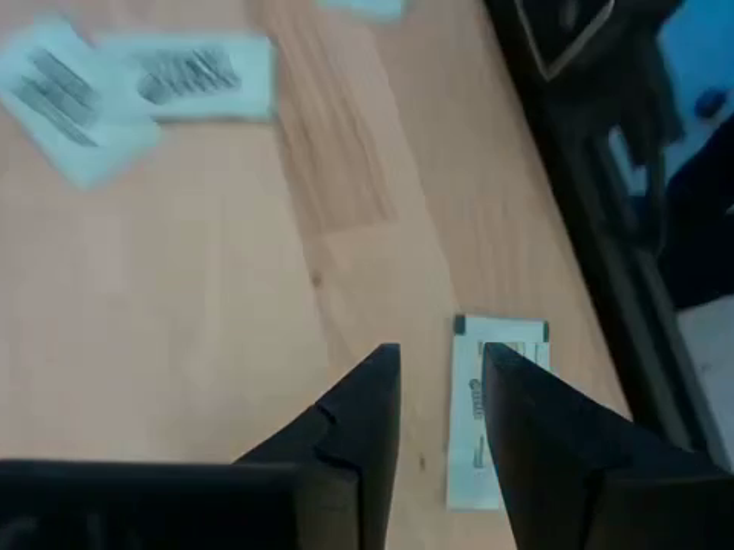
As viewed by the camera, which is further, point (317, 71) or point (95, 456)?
point (317, 71)

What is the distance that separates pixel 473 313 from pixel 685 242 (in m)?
0.09

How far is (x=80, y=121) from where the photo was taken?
0.17 meters

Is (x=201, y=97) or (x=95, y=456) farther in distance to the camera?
(x=201, y=97)

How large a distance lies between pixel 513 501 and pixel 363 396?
3.3cm

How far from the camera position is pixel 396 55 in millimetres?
190

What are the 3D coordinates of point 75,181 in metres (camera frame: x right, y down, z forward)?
(-0.098, -0.032, 0.169)

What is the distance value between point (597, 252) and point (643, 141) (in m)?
0.04

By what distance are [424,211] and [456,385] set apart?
2.43 inches

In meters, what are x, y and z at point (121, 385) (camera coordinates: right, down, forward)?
(-0.077, 0.035, 0.156)

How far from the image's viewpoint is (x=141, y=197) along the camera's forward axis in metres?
0.17

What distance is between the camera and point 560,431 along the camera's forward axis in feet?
0.21

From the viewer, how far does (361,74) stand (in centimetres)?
18.7

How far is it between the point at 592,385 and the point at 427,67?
0.13 m

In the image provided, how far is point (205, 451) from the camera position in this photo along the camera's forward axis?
0.505 feet

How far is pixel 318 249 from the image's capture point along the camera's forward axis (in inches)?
6.73

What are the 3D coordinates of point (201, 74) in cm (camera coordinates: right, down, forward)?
(-6.0, -7.3, 18.1)

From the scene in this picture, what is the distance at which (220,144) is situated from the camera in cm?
17.6

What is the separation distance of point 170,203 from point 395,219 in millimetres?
77

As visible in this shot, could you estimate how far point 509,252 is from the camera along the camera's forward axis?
0.18 m

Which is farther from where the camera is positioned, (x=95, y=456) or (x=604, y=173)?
(x=604, y=173)
